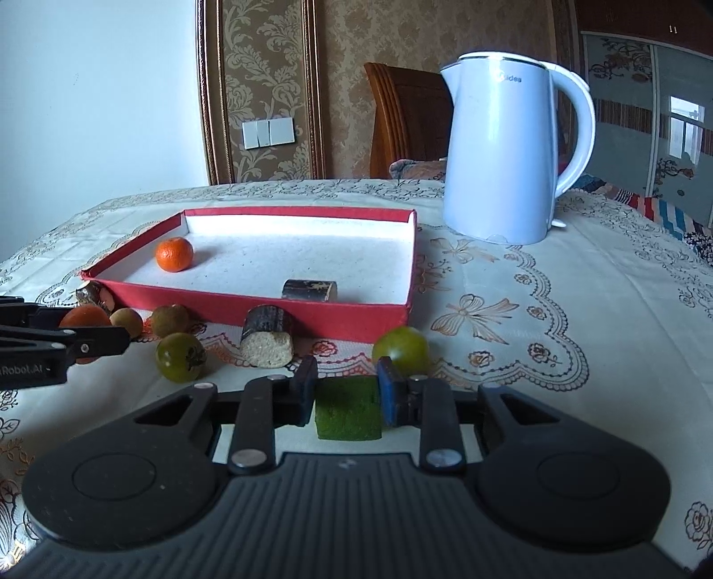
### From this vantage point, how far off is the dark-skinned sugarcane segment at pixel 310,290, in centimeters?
22.5 cm from the camera.

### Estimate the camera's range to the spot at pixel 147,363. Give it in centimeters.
The depth is 20.7 cm.

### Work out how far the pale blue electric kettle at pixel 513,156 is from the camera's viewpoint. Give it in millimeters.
328 mm, roughly.

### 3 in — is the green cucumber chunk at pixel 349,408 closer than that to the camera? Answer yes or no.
No

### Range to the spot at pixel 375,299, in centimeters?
Estimated at 26.9 cm.

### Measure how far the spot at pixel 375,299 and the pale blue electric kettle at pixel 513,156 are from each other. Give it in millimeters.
238 mm

